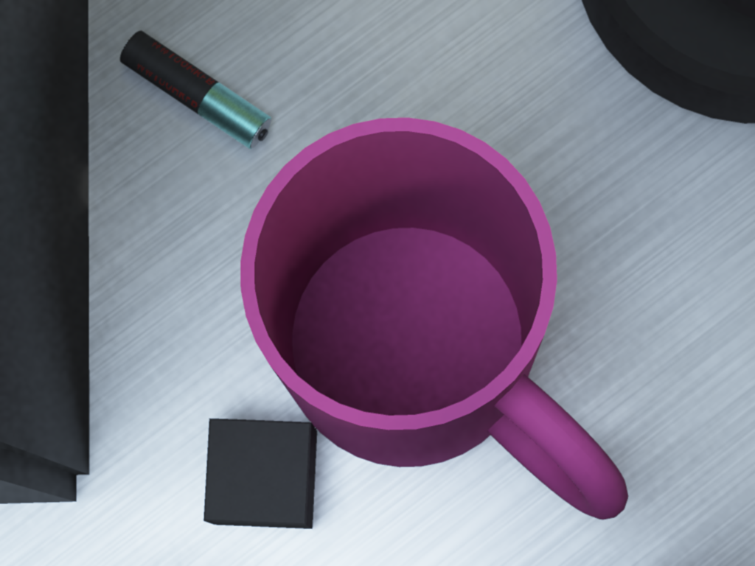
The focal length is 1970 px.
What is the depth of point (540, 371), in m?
0.527
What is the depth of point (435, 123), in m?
0.422
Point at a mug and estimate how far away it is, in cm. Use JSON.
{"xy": [416, 304], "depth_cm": 52.7}
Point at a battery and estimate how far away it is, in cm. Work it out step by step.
Position in the image: (195, 89)
Opposite edges: (126, 43), (265, 136)
Apparent size = sqrt((265 - 126)^2 + (136 - 43)^2) = 167 px
Physical size: about 4.6 cm
Distance from the camera = focal length * physical size / apparent size = 1970 * 4.6 / 167 = 54.3 cm
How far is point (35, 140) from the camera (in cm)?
46.8
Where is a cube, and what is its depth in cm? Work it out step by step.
Position in the image: (260, 473)
Opposite edges: (206, 470), (315, 476)
Apparent size = sqrt((315 - 206)^2 + (476 - 470)^2) = 109 px
Physical size: about 2.8 cm
Distance from the camera = focal length * physical size / apparent size = 1970 * 2.8 / 109 = 50.6 cm
